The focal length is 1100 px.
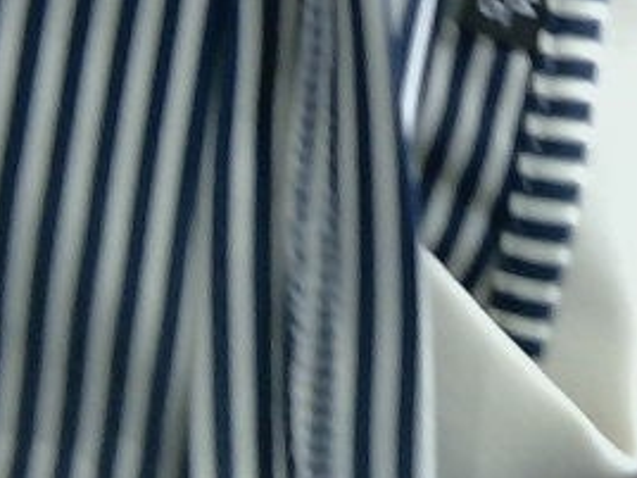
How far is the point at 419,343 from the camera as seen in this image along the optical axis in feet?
0.528

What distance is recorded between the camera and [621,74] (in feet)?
0.587

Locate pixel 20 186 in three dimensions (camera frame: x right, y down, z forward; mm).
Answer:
(-42, -8, 161)

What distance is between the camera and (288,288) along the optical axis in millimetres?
166

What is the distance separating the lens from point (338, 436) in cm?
16.4

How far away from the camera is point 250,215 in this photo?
6.51 inches

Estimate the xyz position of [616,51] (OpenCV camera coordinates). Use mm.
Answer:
(50, -31, 179)

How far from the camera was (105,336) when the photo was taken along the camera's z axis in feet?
0.542

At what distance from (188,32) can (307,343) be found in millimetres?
49

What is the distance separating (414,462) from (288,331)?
0.027m

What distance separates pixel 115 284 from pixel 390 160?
0.145ft

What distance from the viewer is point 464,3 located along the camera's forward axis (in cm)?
17.3

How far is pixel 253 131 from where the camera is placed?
165mm

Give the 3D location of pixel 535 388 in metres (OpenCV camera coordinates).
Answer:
(0.034, 0.024, 0.173)

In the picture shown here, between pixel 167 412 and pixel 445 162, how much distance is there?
2.28 inches

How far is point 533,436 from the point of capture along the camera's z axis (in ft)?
0.570

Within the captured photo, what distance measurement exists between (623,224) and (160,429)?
8.1cm

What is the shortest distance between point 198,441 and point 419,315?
0.039m
